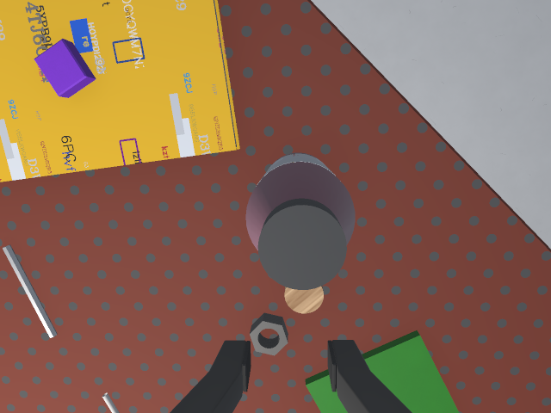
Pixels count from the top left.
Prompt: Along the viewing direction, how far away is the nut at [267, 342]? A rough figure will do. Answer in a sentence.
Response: The nut at [267, 342] sits 290 millimeters from the camera.

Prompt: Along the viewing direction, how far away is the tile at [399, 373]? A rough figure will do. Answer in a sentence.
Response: The tile at [399, 373] sits 288 millimeters from the camera.

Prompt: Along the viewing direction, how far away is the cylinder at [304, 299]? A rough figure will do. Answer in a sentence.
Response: The cylinder at [304, 299] sits 257 millimeters from the camera.

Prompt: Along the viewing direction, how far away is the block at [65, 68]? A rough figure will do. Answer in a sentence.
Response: The block at [65, 68] sits 233 millimeters from the camera.

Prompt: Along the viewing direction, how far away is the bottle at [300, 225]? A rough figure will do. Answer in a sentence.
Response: The bottle at [300, 225] sits 125 millimeters from the camera.

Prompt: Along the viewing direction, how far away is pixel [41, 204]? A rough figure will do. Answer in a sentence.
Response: Pixel [41, 204] sits 284 millimeters from the camera.

